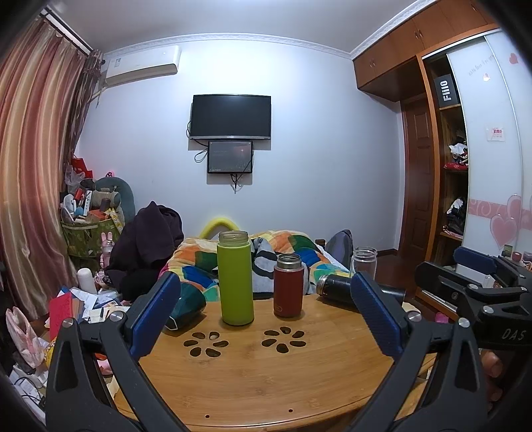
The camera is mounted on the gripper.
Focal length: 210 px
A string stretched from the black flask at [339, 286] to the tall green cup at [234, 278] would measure 235 millimetres.
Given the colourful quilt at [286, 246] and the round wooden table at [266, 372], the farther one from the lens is the colourful quilt.
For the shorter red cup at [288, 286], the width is 61 millimetres.
